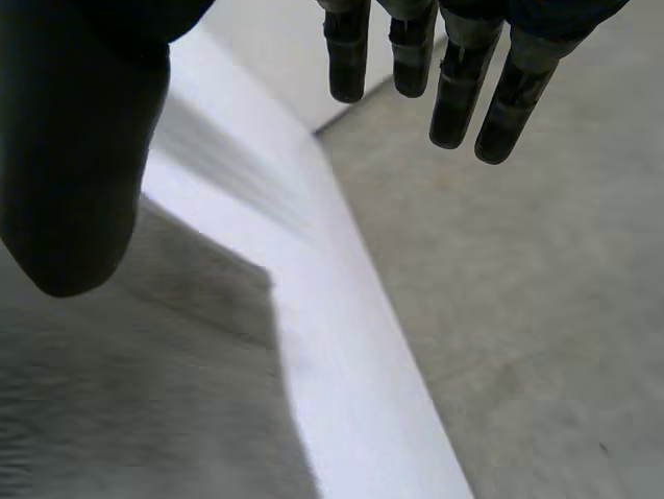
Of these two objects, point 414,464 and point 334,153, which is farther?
point 334,153

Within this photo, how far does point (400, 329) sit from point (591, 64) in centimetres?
51.0

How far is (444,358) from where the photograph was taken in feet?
1.98

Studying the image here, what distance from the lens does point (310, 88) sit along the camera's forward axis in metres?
0.78

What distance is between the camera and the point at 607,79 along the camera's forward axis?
2.015 feet

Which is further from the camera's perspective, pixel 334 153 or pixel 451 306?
pixel 334 153

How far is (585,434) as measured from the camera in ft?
1.61

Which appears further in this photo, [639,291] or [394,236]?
[394,236]

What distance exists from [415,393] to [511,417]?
0.414 ft

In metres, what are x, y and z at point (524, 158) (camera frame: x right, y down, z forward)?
(0.301, -0.143, 0.639)

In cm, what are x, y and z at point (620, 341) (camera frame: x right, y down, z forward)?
(35.5, 11.3, 50.3)

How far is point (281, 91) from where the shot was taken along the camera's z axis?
0.77 m

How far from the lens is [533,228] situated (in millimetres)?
600

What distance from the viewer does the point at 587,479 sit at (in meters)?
0.48

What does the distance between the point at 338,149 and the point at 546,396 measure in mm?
572

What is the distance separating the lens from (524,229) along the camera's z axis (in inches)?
23.83

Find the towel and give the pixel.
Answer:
(102, 418)

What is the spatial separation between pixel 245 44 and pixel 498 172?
46.3 centimetres
